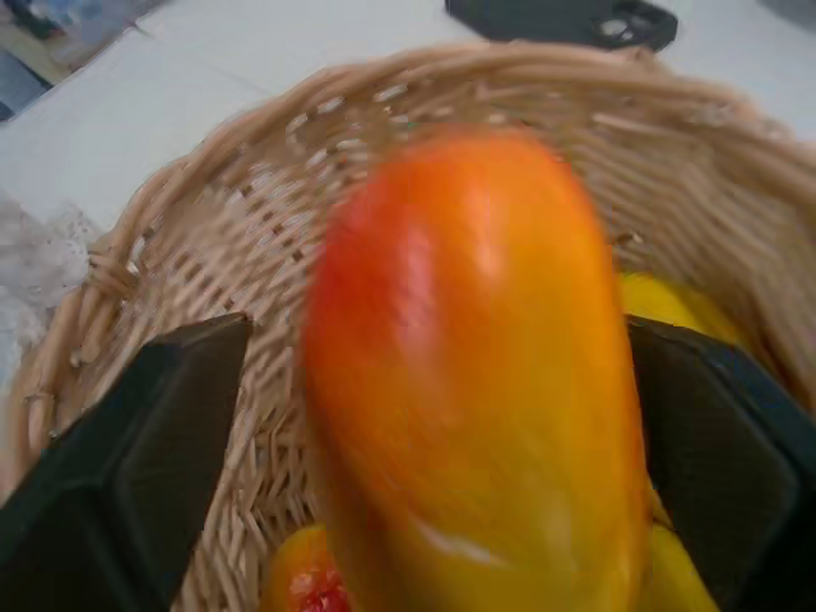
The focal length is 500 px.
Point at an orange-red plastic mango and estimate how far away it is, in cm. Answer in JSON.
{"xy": [474, 417], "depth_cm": 6.6}
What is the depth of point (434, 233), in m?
0.072
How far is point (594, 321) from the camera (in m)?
0.077
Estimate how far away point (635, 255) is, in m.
0.163
